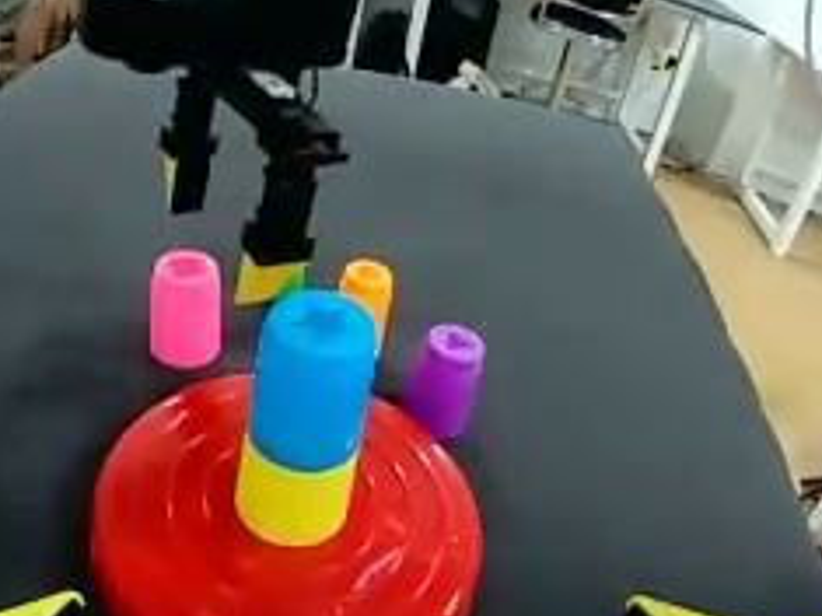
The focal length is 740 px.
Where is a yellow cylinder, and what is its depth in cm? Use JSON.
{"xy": [292, 512], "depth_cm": 28.0}
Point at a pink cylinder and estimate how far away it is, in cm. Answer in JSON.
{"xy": [183, 288], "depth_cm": 37.6}
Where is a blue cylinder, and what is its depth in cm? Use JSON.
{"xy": [323, 341], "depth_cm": 24.2}
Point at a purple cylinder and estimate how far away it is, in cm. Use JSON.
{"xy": [445, 376], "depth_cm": 36.8}
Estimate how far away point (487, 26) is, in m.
2.535
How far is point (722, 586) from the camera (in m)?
0.333
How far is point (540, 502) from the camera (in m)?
0.365
